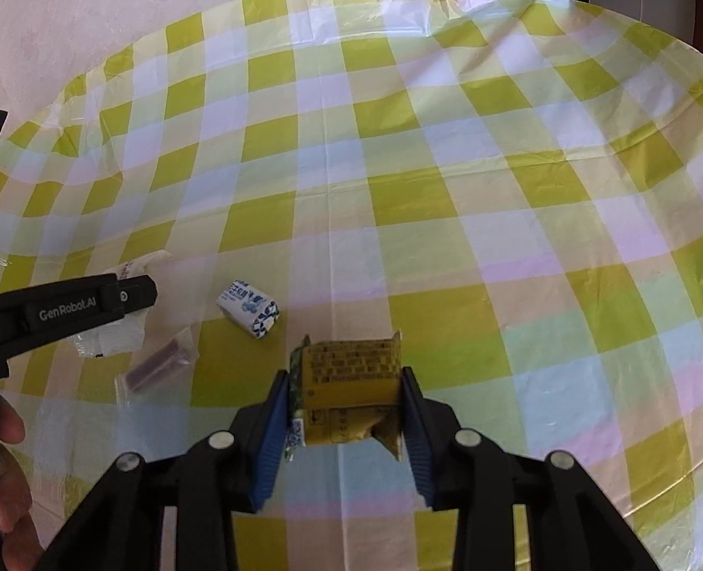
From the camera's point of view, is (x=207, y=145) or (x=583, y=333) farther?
(x=207, y=145)

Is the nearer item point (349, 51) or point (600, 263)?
point (600, 263)

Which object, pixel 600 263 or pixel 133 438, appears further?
pixel 600 263

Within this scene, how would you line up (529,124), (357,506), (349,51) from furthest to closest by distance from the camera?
1. (349,51)
2. (529,124)
3. (357,506)

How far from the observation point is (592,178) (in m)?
0.196

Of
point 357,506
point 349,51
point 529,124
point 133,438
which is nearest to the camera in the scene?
point 357,506

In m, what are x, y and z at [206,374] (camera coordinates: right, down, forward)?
(-0.081, 0.049, 0.163)

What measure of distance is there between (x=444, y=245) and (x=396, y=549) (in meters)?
0.167

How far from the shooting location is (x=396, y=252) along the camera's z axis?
0.640 feet

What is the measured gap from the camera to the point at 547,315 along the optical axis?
15.5 cm

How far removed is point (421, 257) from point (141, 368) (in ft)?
0.597

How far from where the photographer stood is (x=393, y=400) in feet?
0.333

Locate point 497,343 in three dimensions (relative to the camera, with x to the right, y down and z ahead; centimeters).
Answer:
(7.4, 2.9, 15.2)

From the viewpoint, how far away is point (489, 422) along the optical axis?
0.425ft

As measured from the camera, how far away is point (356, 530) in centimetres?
11.0

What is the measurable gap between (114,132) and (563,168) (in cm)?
50.3

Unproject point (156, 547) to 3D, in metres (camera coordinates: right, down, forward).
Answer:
(-0.045, 0.061, 0.046)

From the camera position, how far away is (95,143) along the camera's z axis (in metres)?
0.312

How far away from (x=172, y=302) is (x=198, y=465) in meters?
0.166

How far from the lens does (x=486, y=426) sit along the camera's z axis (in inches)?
5.07

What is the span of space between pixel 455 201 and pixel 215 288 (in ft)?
0.566

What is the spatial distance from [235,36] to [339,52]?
0.137 m

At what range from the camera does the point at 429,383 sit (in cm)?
14.6
